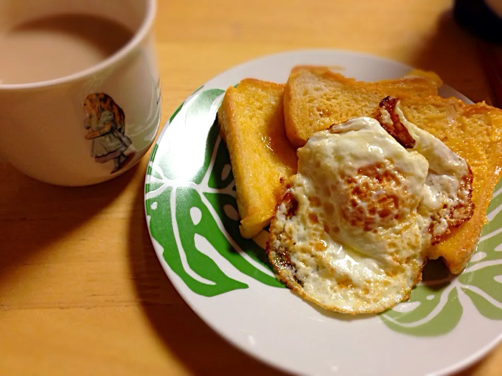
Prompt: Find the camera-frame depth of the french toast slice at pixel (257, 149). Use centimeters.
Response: 31.2 cm

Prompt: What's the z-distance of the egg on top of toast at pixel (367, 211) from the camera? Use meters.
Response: 0.282 m

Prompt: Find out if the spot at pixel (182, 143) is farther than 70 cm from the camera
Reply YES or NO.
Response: NO

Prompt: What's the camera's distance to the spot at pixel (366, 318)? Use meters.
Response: 0.266 m

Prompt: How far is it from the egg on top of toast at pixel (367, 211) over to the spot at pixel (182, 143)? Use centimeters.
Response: 9.6 cm

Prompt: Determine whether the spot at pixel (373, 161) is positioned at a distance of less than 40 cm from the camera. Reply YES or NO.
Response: YES

